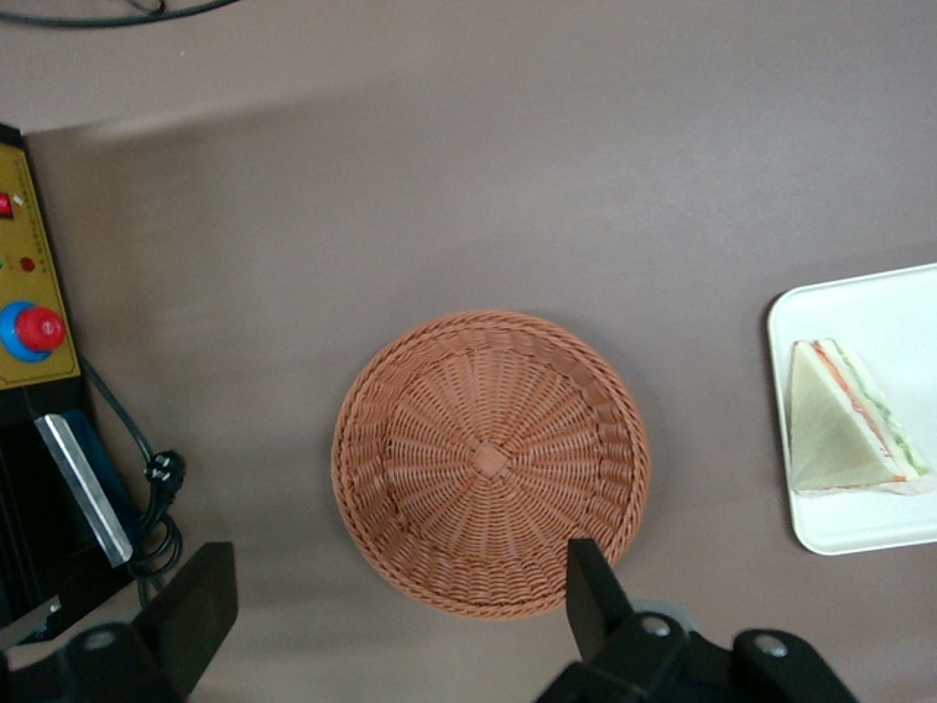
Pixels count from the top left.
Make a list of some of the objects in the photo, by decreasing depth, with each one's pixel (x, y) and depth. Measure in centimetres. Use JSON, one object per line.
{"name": "brown wicker basket", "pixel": [469, 451], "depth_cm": 57.0}
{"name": "white rectangular tray", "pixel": [889, 320], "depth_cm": 53.2}
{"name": "yellow black control box", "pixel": [37, 346], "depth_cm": 52.9}
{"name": "triangular sandwich", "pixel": [844, 432], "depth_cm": 48.9}

